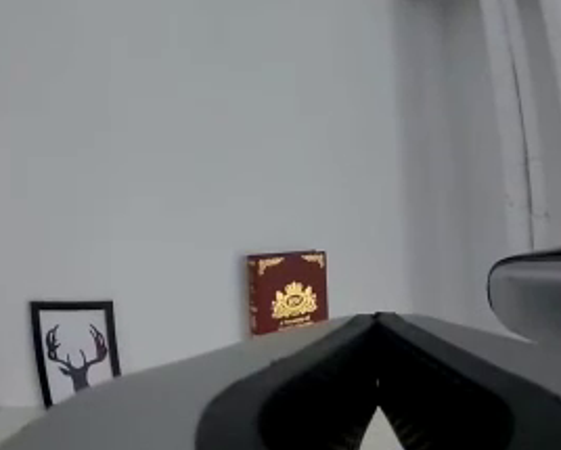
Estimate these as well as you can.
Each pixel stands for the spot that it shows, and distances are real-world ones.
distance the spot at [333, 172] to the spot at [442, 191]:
46.1 centimetres
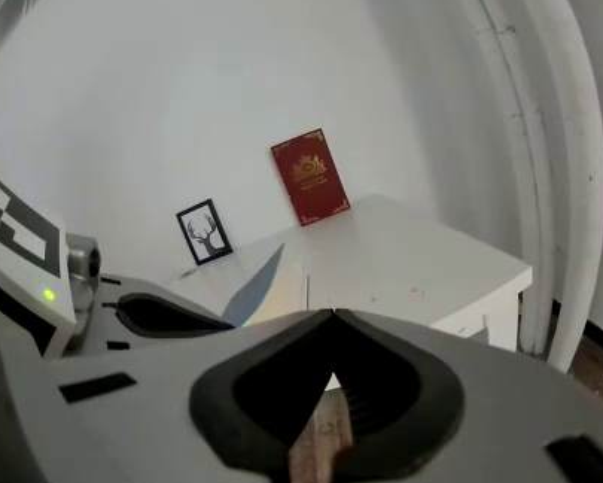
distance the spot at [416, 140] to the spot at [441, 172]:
15.2 centimetres
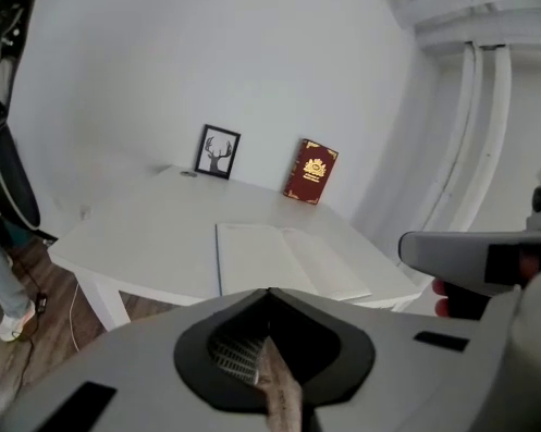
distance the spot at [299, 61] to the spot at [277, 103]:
21.9 centimetres
